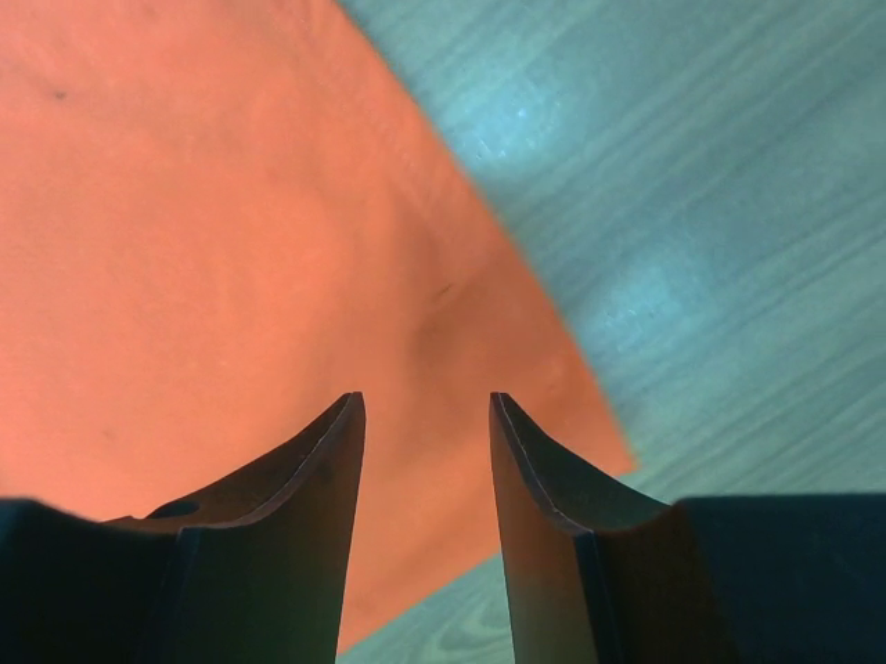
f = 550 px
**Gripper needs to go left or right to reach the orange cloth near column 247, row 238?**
left

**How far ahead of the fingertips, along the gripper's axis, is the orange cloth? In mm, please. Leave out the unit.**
67

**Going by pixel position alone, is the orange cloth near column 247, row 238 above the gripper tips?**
yes

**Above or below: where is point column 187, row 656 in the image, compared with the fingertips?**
below

